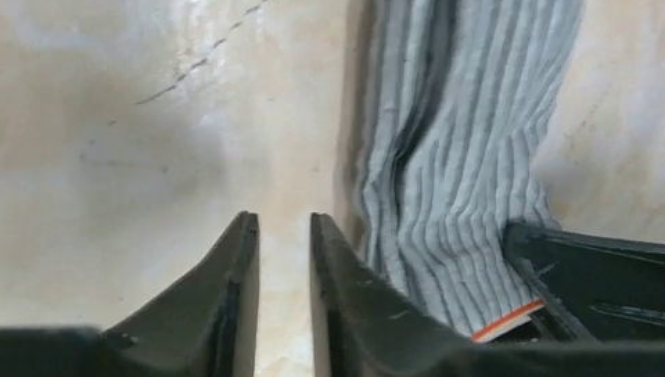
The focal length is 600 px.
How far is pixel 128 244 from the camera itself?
0.506 feet

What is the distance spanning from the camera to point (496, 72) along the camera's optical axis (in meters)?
0.192

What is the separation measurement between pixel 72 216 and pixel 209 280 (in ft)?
0.201

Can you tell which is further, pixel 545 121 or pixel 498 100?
pixel 545 121

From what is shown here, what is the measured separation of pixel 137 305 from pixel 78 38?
0.075m

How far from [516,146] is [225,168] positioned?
108 mm

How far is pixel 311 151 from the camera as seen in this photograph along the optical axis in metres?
0.178

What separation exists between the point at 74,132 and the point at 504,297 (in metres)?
0.161

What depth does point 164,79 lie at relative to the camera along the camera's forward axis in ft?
0.467

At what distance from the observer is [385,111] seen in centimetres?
18.1

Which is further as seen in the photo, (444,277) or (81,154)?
(444,277)

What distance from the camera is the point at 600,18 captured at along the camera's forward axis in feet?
0.772

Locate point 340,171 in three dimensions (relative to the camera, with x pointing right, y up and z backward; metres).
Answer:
(0.002, 0.006, -0.187)

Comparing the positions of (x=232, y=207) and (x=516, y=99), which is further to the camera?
(x=516, y=99)

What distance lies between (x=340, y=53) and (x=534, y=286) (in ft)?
0.358

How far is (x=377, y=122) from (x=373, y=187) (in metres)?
0.020

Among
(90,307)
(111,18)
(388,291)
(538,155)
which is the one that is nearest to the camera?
(388,291)

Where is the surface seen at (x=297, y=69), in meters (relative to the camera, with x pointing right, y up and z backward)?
(-0.010, 0.033, -0.164)

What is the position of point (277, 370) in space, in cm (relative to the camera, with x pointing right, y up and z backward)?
(-1.9, -6.1, -20.6)

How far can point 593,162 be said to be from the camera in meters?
0.273

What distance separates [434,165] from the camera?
0.635 feet

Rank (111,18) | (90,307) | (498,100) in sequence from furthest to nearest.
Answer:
(498,100), (90,307), (111,18)

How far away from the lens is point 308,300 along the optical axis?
0.202 meters
